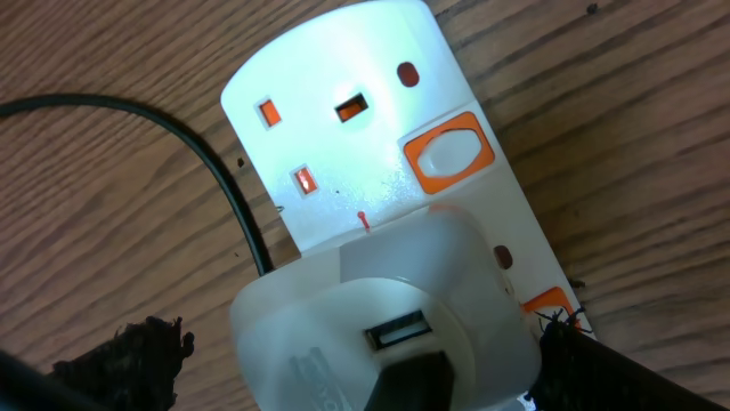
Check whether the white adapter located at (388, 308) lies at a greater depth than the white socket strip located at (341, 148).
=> nope
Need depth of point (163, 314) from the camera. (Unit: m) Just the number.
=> 0.164
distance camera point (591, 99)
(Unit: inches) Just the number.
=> 4.3
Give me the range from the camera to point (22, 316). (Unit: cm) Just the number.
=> 18.7
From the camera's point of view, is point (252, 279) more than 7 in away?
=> nope
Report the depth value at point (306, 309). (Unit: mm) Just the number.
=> 77
